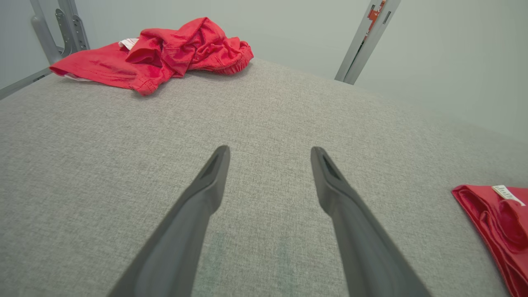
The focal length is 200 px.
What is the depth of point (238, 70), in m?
0.304
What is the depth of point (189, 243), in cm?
6.4
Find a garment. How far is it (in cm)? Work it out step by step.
Location: (169, 52)
Edges: (78, 78), (239, 39)
Size in the image = sqrt((239 - 78)^2 + (78 - 39)^2) = 166 px
Actual size ≈ 22.3 cm
Depth = focal length * actual size / size in the image = 200 * 22.3 / 166 = 26.9 cm
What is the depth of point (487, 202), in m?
0.199
